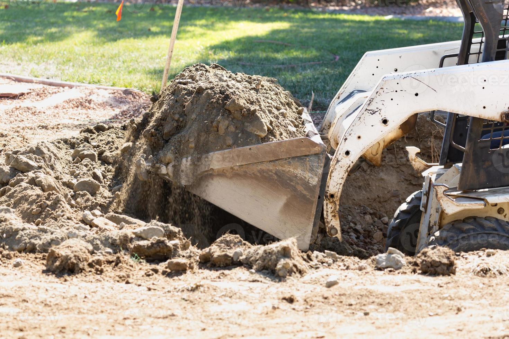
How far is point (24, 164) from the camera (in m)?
8.930
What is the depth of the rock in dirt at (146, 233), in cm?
709.4
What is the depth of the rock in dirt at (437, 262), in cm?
638.7
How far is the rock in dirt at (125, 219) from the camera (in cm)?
810.2
